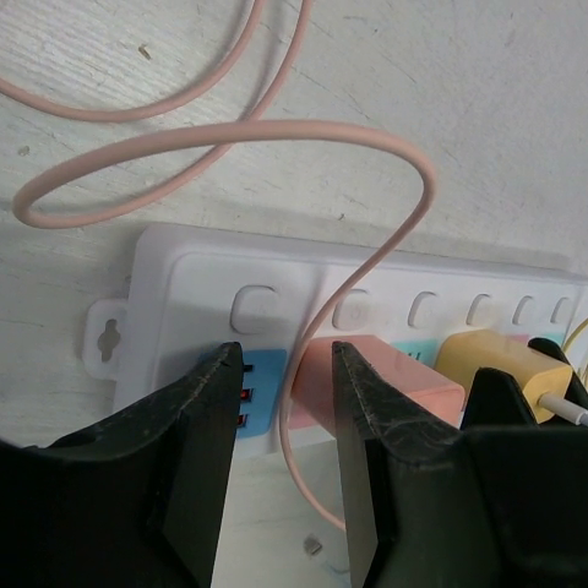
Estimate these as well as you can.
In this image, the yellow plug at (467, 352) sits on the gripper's right.
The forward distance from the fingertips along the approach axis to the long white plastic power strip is 0.009m.
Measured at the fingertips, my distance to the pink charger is 0.044m.
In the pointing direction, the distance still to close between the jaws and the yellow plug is 0.035m.
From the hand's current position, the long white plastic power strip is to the left.
